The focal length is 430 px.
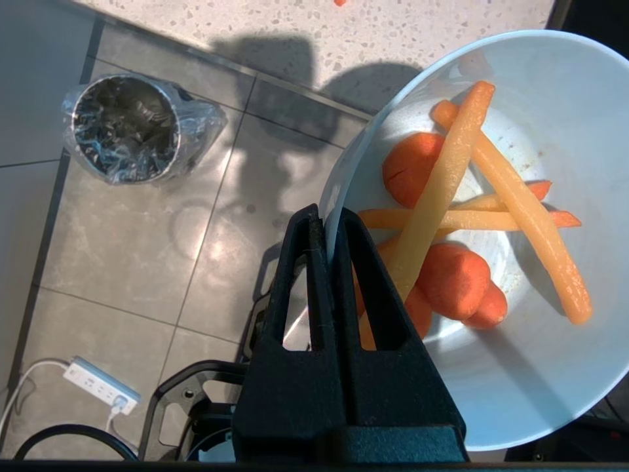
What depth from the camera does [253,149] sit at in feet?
3.467

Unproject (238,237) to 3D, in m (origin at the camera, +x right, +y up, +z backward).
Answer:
(-0.200, -0.005, -1.102)

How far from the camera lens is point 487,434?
0.489 feet

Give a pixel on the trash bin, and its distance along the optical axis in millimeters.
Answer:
(126, 128), 781 millimeters

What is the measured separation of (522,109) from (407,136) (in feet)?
0.138

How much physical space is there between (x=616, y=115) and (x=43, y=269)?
1212mm

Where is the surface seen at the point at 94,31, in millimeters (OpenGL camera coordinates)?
(-499, 464, -937)

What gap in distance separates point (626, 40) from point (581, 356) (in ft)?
0.753

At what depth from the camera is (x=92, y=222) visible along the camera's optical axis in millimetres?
1043

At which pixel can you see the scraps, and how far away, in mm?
[457,217], 156 mm

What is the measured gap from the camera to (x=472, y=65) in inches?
5.20

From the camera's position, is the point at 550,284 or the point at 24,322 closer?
the point at 550,284

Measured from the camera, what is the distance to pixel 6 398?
1.014 meters

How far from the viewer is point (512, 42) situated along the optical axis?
12.0cm

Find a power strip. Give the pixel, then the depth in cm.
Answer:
(100, 389), 111.0 cm

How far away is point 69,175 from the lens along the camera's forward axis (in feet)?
3.319

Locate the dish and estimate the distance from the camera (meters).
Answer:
[609, 118], 0.145 meters

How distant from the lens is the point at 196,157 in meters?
0.842

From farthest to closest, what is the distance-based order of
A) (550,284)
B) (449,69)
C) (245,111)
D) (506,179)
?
(245,111), (550,284), (506,179), (449,69)

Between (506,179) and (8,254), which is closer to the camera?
(506,179)

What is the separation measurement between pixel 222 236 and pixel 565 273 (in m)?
0.998
